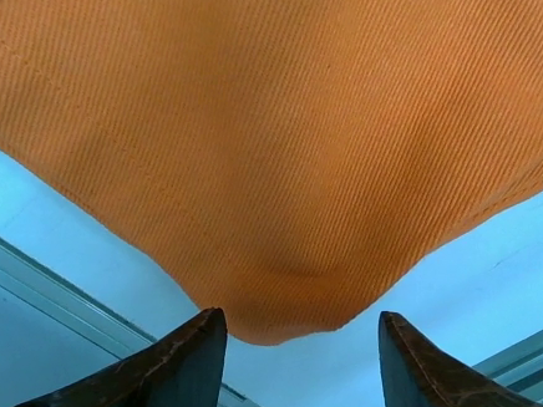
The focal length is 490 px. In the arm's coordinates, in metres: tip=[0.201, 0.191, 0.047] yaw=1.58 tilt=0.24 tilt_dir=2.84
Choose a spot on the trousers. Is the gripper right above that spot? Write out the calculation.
Trousers: pixel (303, 127)
Spot straight below the gripper: (297, 271)
Offset right in the image ≈ 0.002 m
Offset up in the image ≈ 0.050 m
Image right, in the arm's axes = (cos(yaw), sin(yaw)) = (cos(1.58), sin(1.58)) = (-0.009, 1.000)
Image up, in the arm's axes = (-sin(yaw), cos(yaw)) = (-1.000, -0.009)
Move = offset right * image right + offset up * image up = 0.002 * (-0.009, 1.000) + 0.050 * (-1.000, -0.009) = (-0.050, 0.002) m
New position = tip + move = (0.201, 0.191) + (-0.050, 0.002) = (0.151, 0.193) m
Length of the move = sqrt((-0.050)^2 + 0.002^2) = 0.050 m
Lined up (within 0.02 m)? 0.050 >= 0.02, so no
